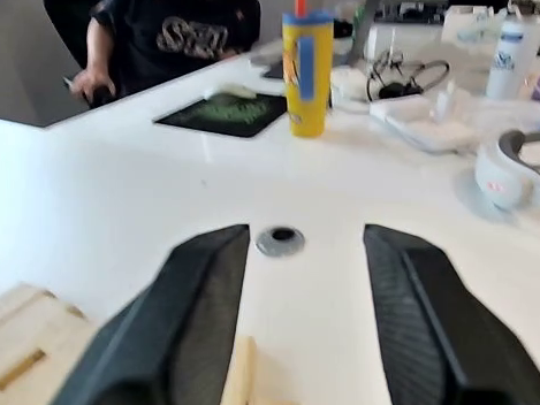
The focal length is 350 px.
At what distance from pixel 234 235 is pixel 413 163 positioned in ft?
1.708

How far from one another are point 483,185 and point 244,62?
929 mm

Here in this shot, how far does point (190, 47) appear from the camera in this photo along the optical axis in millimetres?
1268

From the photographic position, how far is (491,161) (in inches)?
16.26

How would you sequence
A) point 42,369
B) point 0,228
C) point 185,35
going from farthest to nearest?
1. point 185,35
2. point 0,228
3. point 42,369

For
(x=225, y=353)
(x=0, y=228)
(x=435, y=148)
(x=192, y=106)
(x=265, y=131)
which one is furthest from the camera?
(x=192, y=106)

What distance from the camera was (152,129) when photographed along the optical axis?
0.714 metres

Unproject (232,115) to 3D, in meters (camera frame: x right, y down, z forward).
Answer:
(-0.079, -0.184, 0.765)

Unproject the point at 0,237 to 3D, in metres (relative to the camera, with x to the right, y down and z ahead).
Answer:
(-0.322, 0.043, 0.445)

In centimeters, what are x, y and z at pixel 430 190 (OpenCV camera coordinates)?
(22.6, -1.7, 47.8)

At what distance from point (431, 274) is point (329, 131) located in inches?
24.70

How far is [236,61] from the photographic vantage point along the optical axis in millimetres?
1192

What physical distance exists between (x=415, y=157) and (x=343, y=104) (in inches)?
10.84

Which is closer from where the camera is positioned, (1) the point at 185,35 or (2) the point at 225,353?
(2) the point at 225,353

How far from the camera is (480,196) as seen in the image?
0.457 metres

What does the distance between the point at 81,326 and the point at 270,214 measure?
0.774ft

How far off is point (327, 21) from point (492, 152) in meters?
0.313

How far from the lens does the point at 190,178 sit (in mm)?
538

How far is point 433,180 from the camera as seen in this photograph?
501 millimetres

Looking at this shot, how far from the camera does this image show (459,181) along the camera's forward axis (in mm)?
494

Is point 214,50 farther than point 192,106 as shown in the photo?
Yes

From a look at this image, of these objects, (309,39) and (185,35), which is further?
(185,35)

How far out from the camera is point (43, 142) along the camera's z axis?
26.81 inches
